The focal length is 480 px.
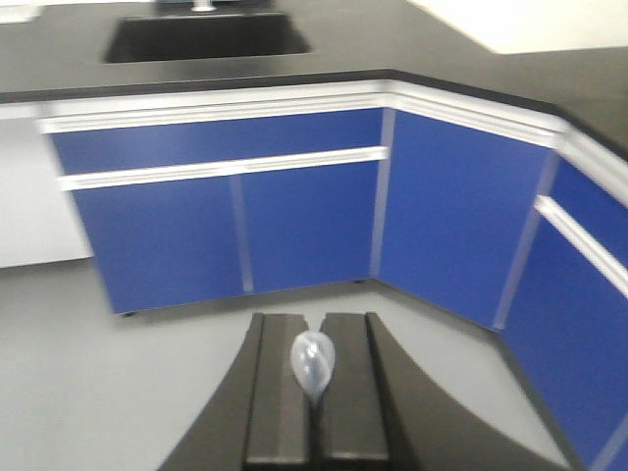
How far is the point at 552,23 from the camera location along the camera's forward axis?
1119mm

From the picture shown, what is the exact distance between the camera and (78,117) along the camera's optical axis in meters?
1.02

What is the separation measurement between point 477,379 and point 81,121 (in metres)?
1.14

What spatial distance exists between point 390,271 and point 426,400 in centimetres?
137.2

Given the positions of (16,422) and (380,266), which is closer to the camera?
(16,422)

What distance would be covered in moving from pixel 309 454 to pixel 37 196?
1.61 metres

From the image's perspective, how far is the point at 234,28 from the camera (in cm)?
144.2

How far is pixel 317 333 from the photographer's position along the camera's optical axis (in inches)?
4.11

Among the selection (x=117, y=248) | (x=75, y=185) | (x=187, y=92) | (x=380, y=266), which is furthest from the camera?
(x=380, y=266)

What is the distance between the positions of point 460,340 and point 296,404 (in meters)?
1.39

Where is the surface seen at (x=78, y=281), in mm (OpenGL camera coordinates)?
(-761, -195, -1568)

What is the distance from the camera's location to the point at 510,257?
1163mm

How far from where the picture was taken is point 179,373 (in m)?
1.29

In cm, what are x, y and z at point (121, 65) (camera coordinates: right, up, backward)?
(-43.2, 34.8, -108.8)

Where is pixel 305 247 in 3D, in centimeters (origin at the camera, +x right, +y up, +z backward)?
(-2.4, -7.7, -135.2)

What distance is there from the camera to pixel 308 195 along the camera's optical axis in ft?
4.11

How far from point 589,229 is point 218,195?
0.81 m

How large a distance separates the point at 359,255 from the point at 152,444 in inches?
28.14

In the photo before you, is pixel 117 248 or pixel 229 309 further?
pixel 229 309

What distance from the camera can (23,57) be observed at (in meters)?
1.12

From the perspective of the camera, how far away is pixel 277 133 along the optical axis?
113.4 centimetres

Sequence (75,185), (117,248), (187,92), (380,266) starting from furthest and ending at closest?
(380,266), (117,248), (75,185), (187,92)

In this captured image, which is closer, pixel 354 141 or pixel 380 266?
pixel 354 141
